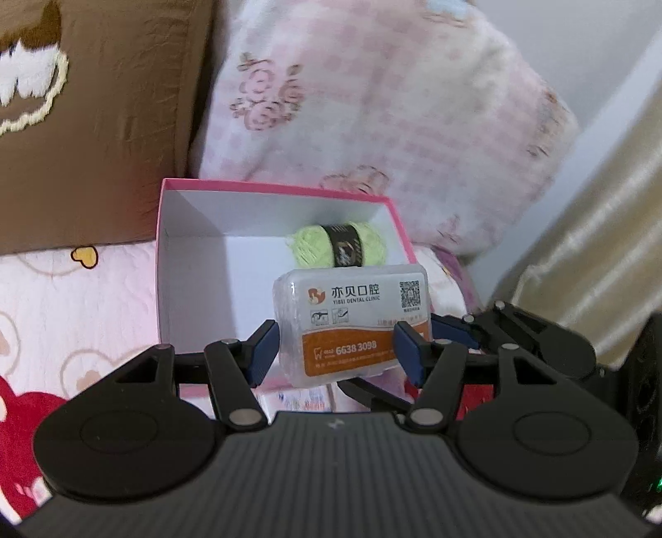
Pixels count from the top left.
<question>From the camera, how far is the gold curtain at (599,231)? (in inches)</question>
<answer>Approximately 19.9 in.</answer>
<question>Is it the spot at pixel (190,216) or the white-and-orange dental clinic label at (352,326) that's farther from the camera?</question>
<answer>The spot at pixel (190,216).</answer>
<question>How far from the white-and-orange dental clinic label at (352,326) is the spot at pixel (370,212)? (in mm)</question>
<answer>Approximately 293 mm.</answer>
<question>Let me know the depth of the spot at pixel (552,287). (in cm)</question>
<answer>Approximately 62.6 cm.</answer>
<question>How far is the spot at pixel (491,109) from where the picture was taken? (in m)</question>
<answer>Approximately 0.337 m.</answer>
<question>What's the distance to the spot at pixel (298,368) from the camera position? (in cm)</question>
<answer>Approximately 13.8 cm.</answer>
